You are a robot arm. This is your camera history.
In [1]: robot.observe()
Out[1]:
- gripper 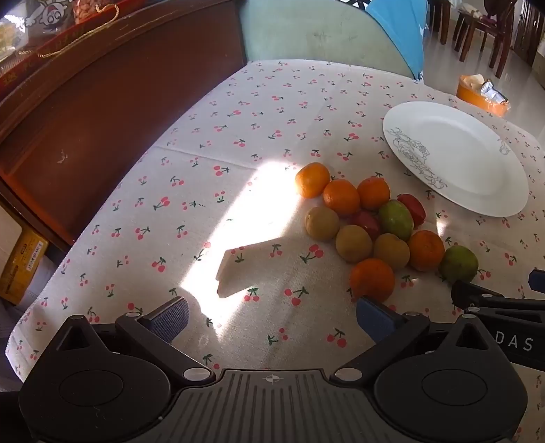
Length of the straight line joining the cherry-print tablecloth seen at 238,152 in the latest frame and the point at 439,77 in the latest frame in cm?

around 150.4 cm

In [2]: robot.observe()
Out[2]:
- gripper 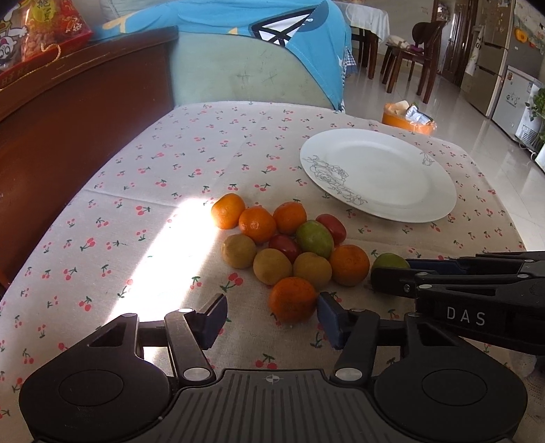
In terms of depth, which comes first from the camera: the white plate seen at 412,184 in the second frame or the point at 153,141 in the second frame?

the white plate seen at 412,184 in the second frame

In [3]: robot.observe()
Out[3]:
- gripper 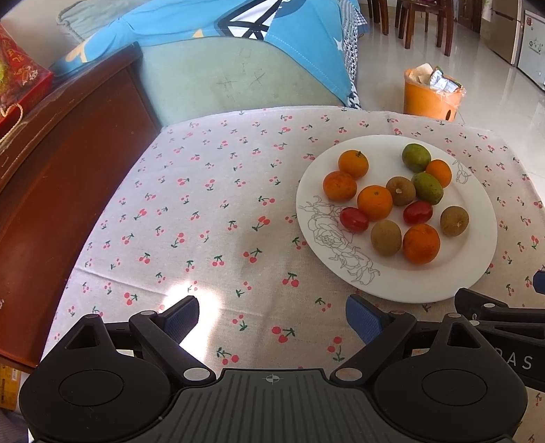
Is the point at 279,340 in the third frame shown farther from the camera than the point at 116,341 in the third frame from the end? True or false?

true

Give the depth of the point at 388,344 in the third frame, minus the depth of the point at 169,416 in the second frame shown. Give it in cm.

2.7 cm

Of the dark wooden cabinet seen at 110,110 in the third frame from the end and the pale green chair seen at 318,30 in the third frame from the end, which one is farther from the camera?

the pale green chair

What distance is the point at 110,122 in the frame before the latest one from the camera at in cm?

around 30.7 cm

